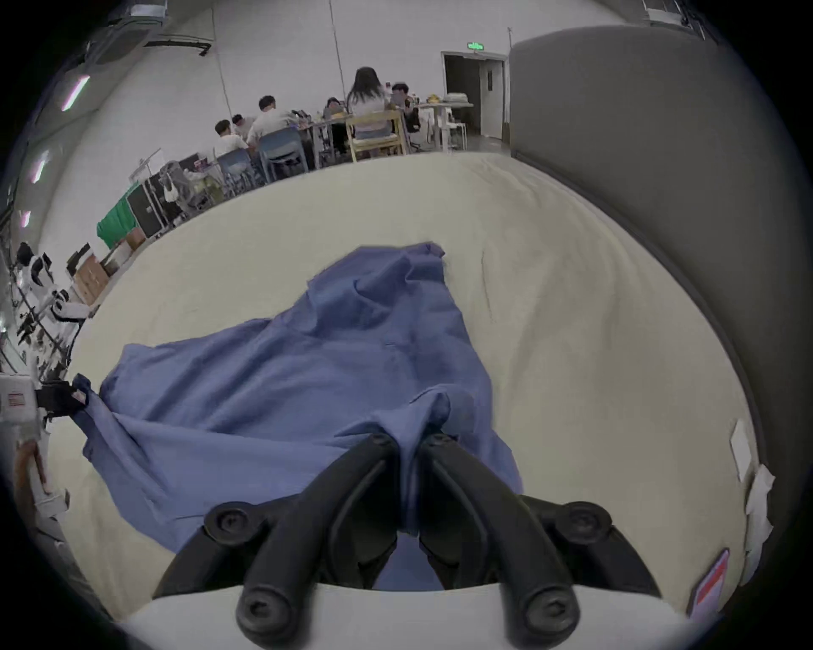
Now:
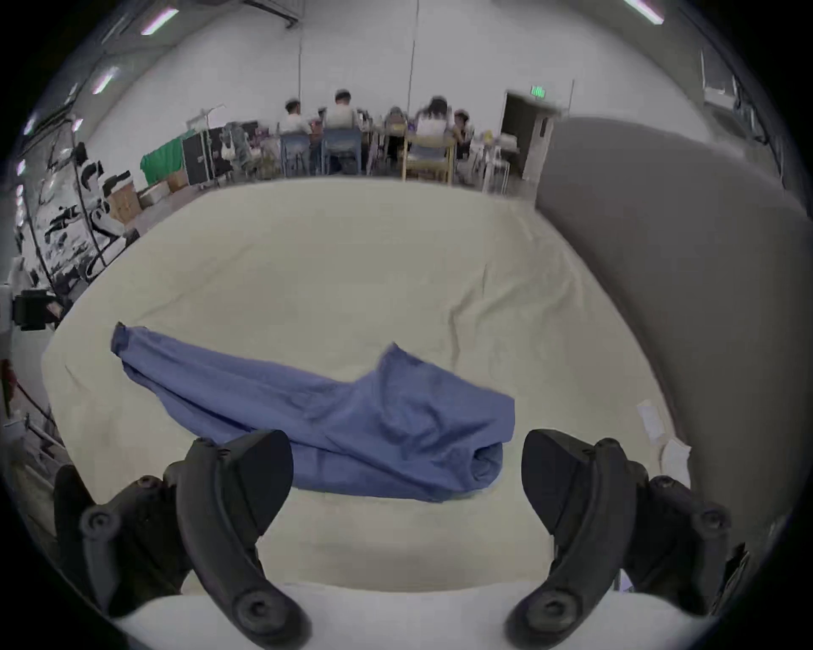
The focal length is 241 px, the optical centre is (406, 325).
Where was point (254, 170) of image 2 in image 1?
[203, 202]
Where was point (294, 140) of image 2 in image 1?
[233, 160]
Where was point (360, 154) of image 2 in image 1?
[304, 153]
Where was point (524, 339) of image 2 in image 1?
[590, 404]
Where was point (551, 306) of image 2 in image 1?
[605, 304]
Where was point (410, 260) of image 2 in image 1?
hidden
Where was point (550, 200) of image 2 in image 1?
[531, 141]
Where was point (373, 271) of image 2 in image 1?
hidden
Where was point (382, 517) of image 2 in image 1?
out of view
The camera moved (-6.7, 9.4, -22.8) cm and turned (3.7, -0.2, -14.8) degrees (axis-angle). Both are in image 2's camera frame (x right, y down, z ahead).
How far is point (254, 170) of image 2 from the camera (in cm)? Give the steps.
Same point in image 1: (203, 202)
Lens distortion: too large to triangulate
Depth ≈ 285.6 cm
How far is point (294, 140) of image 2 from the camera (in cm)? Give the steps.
Same point in image 1: (233, 160)
Lens distortion: too large to triangulate
Depth ≈ 240.9 cm
